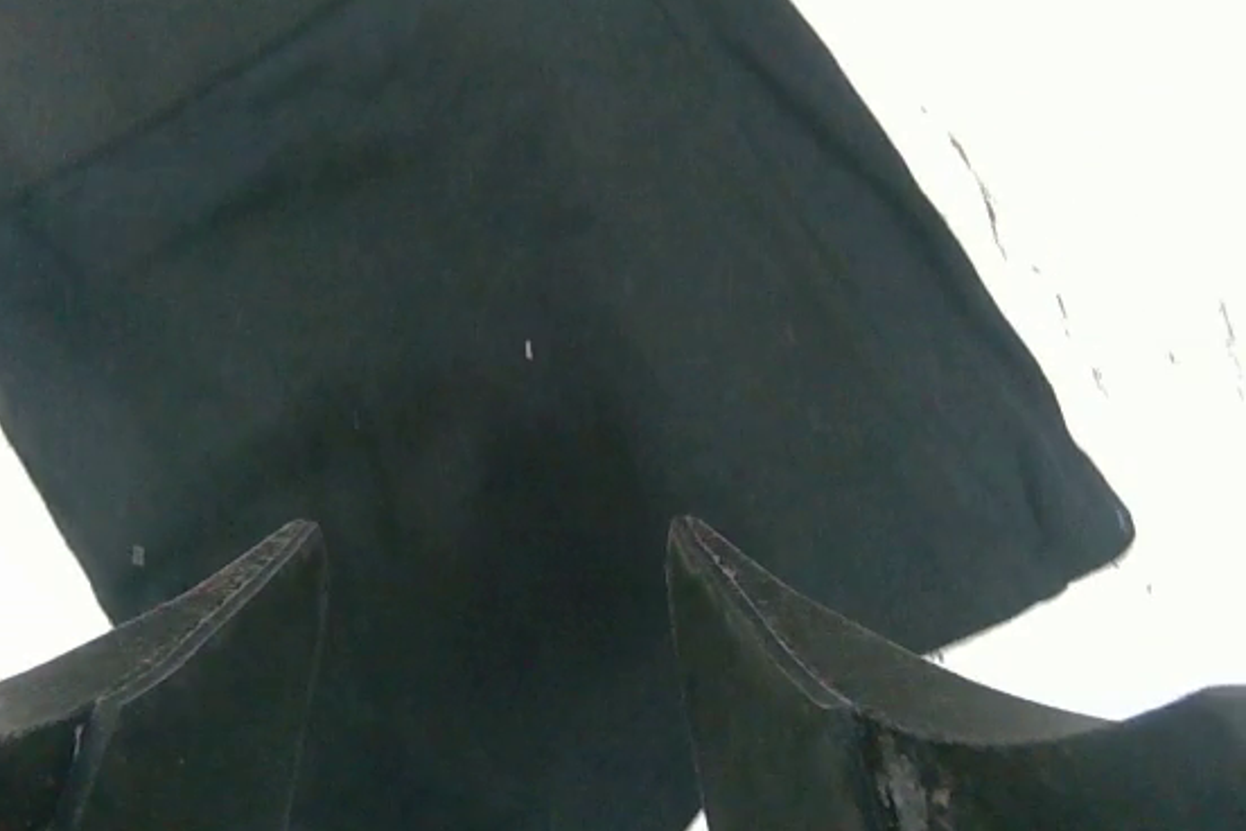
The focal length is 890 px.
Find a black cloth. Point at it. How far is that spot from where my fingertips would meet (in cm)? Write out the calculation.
Where the fingertips would meet: at (493, 542), depth ≈ 14.9 cm
Black cloth: at (520, 251), depth ≈ 17.3 cm
Forward = object depth − fingertip depth = 17.3 − 14.9 = 2.4 cm
Right of the fingertips ≈ 0.4 cm
Down from the fingertips ≈ -5.3 cm
Straight-line distance = √(forward² + right² + down²) = √(2.4² + 0.4² + (-5.3)²) = 5.8 cm
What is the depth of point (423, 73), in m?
0.17
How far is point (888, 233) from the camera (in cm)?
18.1
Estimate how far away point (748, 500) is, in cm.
18.4
